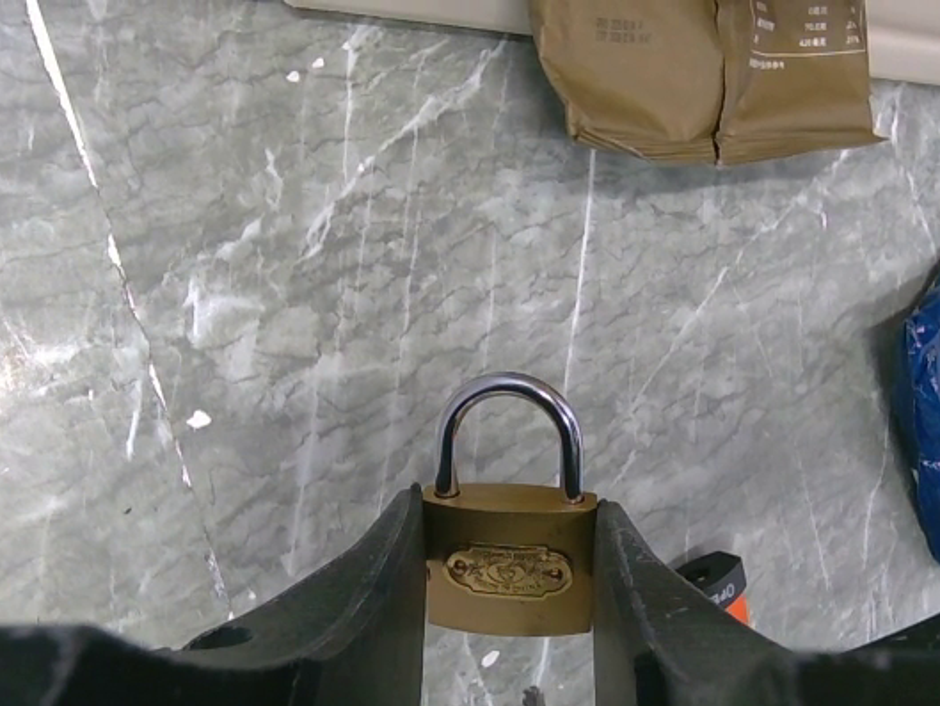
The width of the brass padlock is 3.5 centimeters.
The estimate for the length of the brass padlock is 5.6 centimeters.
